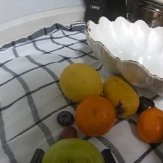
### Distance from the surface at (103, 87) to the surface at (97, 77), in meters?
The distance is about 0.02 meters.

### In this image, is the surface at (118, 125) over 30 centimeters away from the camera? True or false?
False

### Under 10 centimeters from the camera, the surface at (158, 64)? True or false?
False

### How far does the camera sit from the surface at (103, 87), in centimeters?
The surface at (103, 87) sits about 20 centimeters away.

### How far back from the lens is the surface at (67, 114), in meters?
It's about 0.18 meters away.

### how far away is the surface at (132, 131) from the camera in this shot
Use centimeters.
It's 18 centimeters away.

